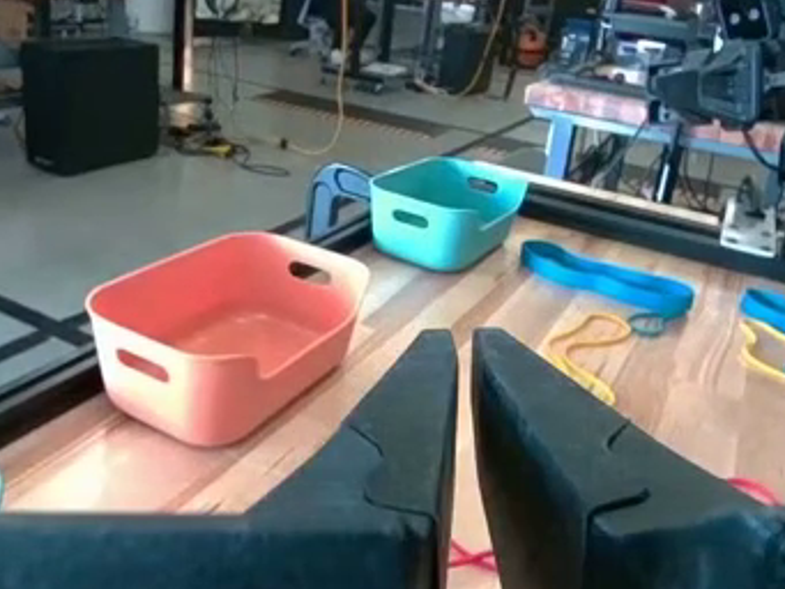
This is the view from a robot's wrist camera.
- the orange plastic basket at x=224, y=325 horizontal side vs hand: left
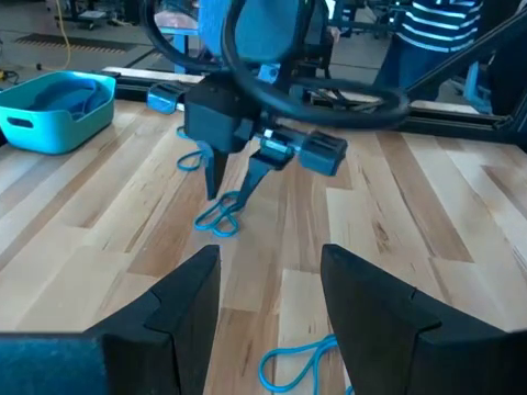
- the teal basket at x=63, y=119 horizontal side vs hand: left
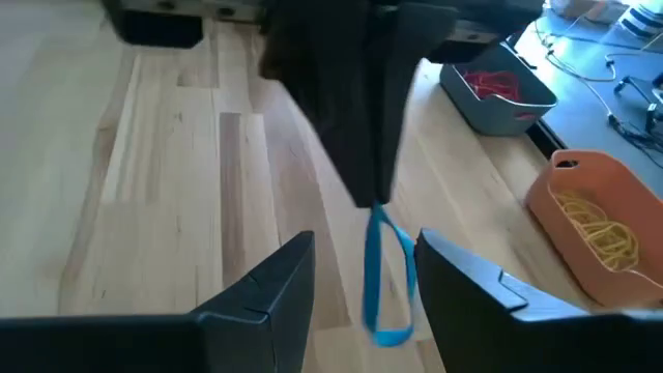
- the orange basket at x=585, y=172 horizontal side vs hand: right
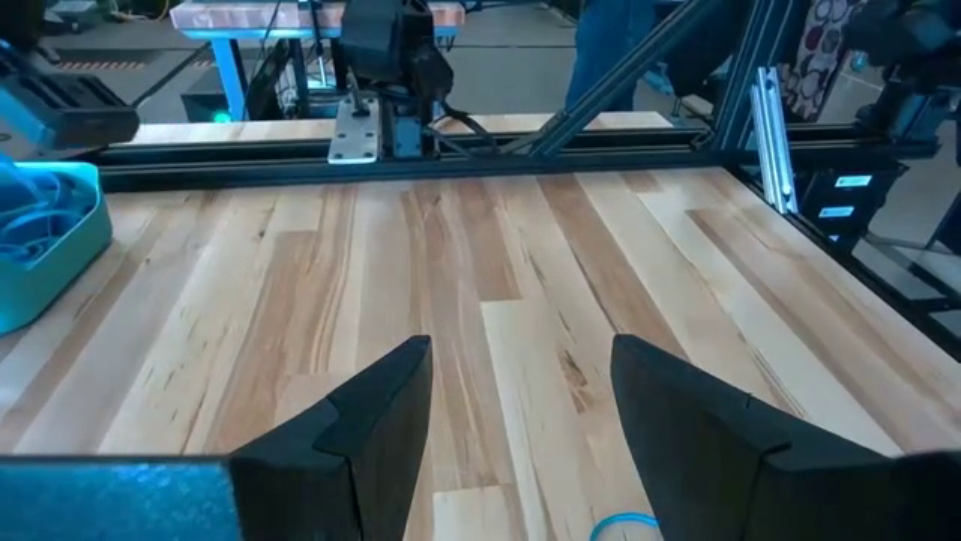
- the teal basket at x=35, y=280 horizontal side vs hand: left
